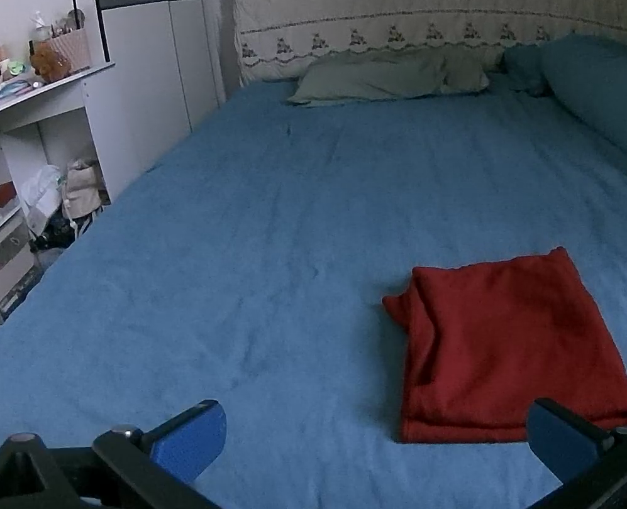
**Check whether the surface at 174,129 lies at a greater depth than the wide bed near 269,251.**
Yes.

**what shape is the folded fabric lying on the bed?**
it's folded into a rough square.

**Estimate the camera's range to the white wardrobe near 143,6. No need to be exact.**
56 inches.

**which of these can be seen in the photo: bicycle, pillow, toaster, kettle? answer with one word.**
pillow

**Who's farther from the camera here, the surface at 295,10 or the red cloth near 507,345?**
The surface at 295,10.

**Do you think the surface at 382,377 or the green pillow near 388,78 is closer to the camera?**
The surface at 382,377.

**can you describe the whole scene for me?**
it's a bedroom with a big bed covered in a blue sheet, with pillows at the far end and a folded red cloth lying on top. on the left there's white furniture with small items on a surface and some bags stuffed underneath. two gripper fingers with blue pads poke in at the bottom.

